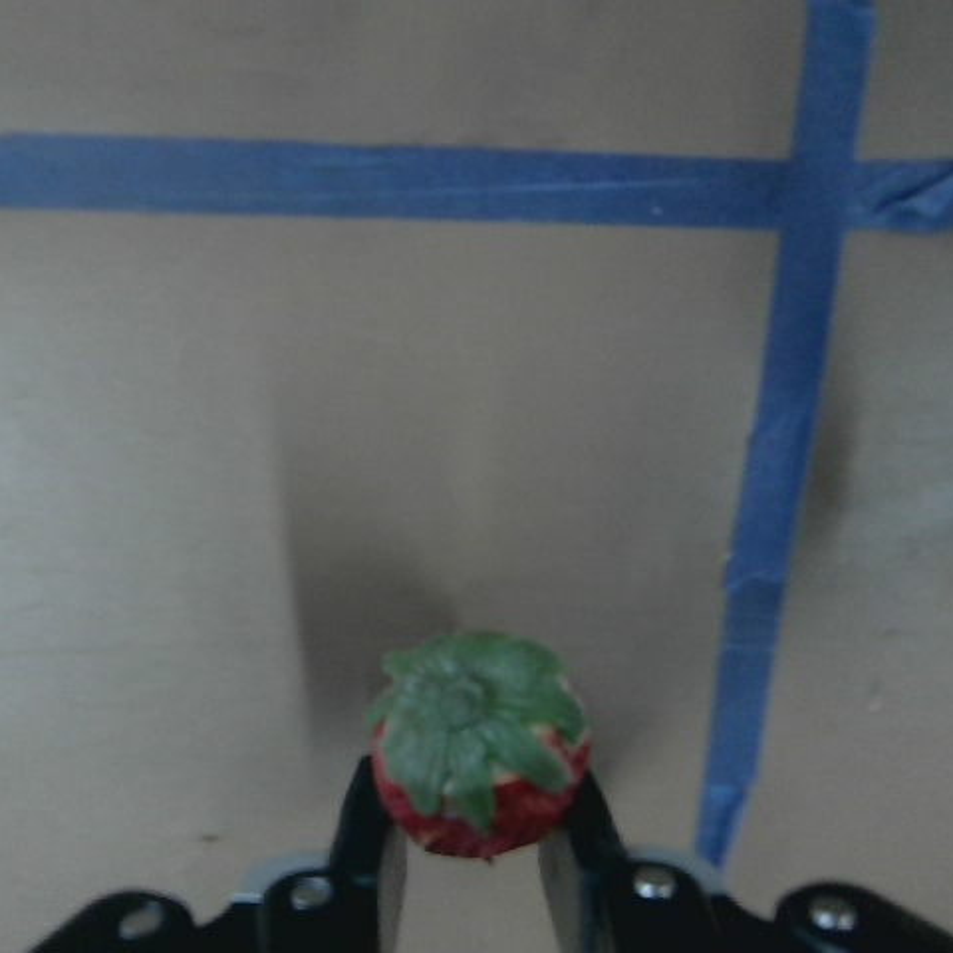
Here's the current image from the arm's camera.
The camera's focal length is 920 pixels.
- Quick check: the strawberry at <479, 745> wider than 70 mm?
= No
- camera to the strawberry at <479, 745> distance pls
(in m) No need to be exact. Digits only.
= 0.13
